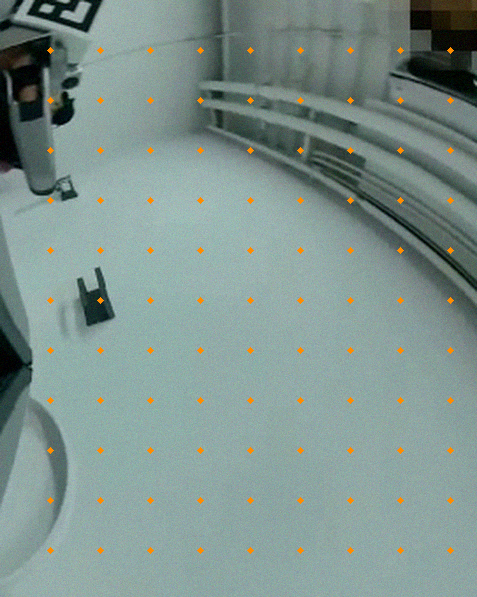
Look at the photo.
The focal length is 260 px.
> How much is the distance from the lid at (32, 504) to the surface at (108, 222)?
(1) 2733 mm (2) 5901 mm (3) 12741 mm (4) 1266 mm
4
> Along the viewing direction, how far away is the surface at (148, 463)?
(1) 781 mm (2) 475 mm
2
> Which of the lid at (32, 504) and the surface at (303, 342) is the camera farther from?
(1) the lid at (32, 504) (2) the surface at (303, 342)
2
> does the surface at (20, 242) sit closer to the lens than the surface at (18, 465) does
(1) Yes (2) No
2
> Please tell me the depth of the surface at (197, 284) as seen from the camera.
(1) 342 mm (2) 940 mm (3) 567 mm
2
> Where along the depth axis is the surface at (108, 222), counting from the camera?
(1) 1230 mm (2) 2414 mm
1
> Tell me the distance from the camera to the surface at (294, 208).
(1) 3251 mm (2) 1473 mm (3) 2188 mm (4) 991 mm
2
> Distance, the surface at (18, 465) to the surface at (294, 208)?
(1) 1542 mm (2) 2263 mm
1
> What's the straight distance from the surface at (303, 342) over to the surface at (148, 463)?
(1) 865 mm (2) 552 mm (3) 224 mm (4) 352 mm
2
